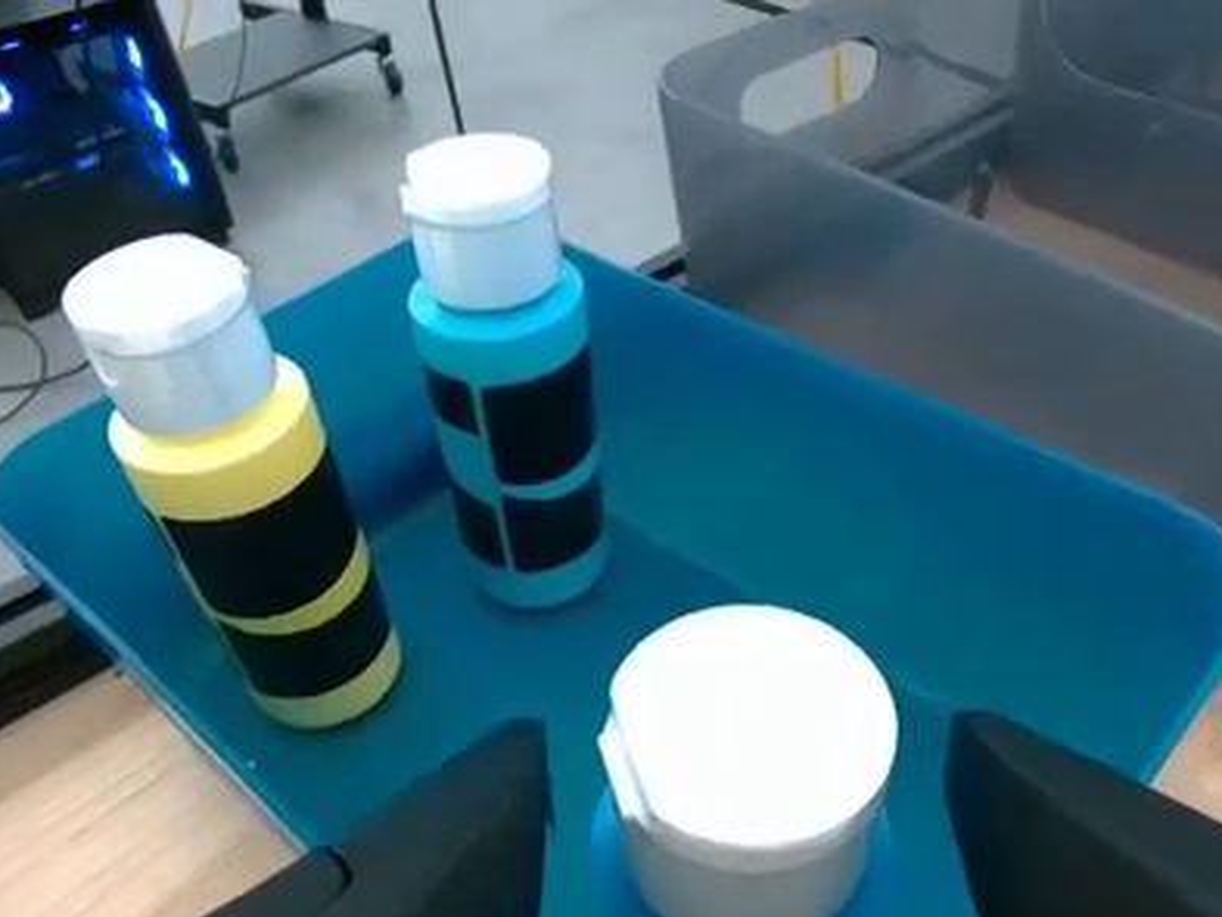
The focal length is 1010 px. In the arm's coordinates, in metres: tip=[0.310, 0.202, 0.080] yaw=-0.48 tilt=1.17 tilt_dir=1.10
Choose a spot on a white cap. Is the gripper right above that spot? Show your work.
White cap: at (741, 806)
Spot straight below the gripper: (741, 744)
Error right in the image ≈ -0.002 m
Error up in the image ≈ -0.019 m
Image right, in the arm's axes = (cos(yaw), sin(yaw)) = (cos(-0.48), sin(-0.48)) = (0.887, -0.462)
Image up, in the arm's axes = (-sin(yaw), cos(yaw)) = (0.462, 0.887)
Move = error right * image right + error up * image up = -0.002 * (0.887, -0.462) + (-0.019) * (0.462, 0.887) = (-0.011, -0.016) m
Goal = tip + move = (0.310, 0.202) + (-0.011, -0.016) = (0.299, 0.186) m
Length of the move = sqrt((-0.011)^2 + (-0.016)^2) = 0.019 m
Lined up (within 0.02 m)? 0.019 < 0.02, so yes
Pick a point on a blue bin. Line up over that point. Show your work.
Blue bin: at (1015, 592)
Spot straight below the gripper: (741, 744)
Error right in the image ≈ 0.056 m
Error up in the image ≈ 0.065 m
Image right, in the arm's axes = (cos(yaw), sin(yaw)) = (cos(-0.48), sin(-0.48)) = (0.887, -0.462)
Image up, in the arm's axes = (-sin(yaw), cos(yaw)) = (0.462, 0.887)
Move = error right * image right + error up * image up = 0.056 * (0.887, -0.462) + 0.065 * (0.462, 0.887) = (0.080, 0.032) m
Goal = tip + move = (0.310, 0.202) + (0.080, 0.032) = (0.390, 0.234) m
Length of the move = sqrt(0.080^2 + 0.032^2) = 0.086 m
Lined up to begin with (within 0.02 m)? 0.086 >= 0.02, so no
